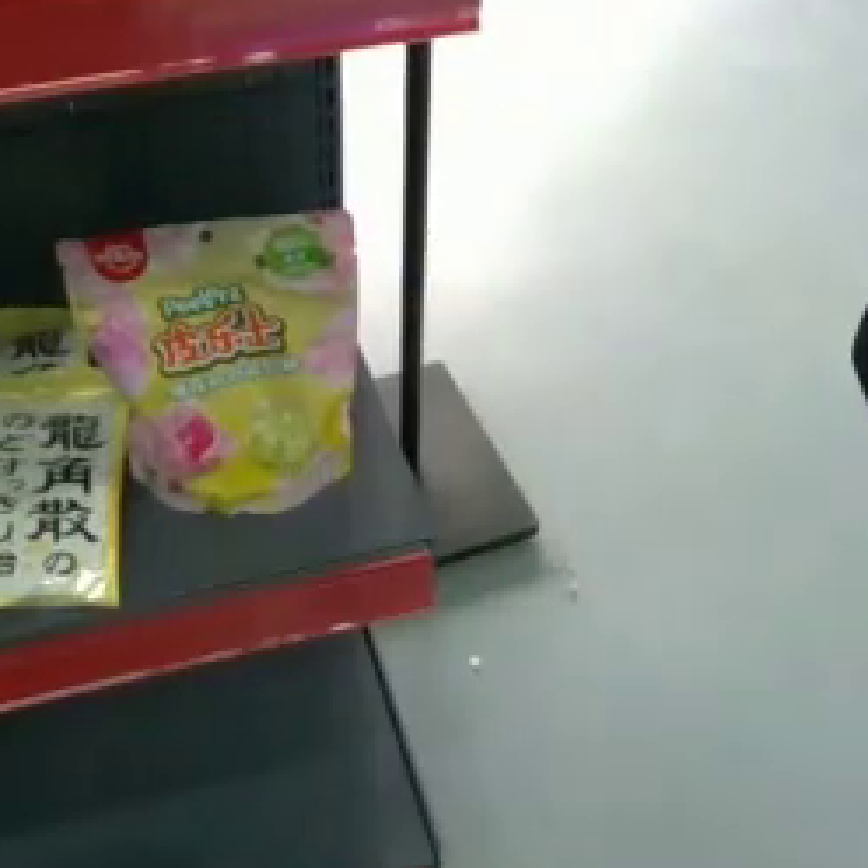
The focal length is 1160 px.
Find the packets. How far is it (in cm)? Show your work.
Location: (204, 369)
Edge pixels: (112, 379), (355, 355)
Span in the image = √((355 − 112)² + (379 − 355)²) = 244 px
Actual span ≈ 14.9 cm
Distance = focal length × actual span ÷ span in the image = 1160 × 14.9 ÷ 244 = 70.8 cm
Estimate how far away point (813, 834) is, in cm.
119.8
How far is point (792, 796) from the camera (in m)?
1.22
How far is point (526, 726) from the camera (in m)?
1.27
